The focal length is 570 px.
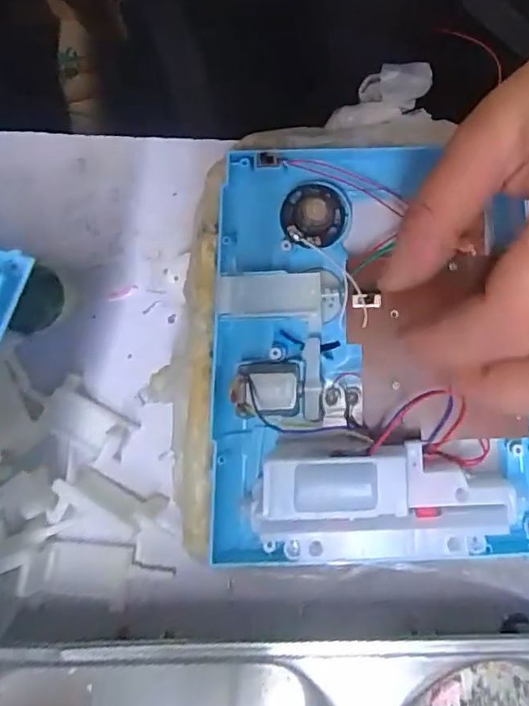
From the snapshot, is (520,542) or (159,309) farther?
(159,309)

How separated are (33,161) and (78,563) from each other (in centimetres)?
18.8

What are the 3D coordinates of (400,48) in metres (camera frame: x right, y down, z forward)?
(0.086, -0.198, 0.322)

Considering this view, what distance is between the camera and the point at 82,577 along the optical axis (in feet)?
0.99

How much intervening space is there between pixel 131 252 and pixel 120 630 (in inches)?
6.28

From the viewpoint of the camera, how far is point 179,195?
0.30 meters

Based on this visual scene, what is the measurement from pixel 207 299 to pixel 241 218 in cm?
3.8

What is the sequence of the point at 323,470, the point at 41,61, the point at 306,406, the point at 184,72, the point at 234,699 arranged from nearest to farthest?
the point at 323,470
the point at 306,406
the point at 234,699
the point at 184,72
the point at 41,61

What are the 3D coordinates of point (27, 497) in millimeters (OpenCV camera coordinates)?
(-90, 48, 285)

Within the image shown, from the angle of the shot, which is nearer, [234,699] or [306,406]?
[306,406]

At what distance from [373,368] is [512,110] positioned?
0.409 feet

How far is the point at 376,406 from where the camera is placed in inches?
9.64

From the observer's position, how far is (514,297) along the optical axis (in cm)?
14.0

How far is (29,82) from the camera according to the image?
0.82m

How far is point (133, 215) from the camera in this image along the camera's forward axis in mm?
300

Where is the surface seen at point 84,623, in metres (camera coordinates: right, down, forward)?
(-0.067, 0.099, 0.302)

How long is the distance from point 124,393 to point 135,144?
12.3cm

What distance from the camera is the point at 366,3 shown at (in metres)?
0.32

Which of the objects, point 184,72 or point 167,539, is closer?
point 167,539

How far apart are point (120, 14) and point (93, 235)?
0.46 metres

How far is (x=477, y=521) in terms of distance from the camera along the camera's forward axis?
22.5 cm

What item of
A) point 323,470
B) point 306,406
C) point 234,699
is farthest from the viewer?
point 234,699

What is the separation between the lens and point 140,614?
298 mm
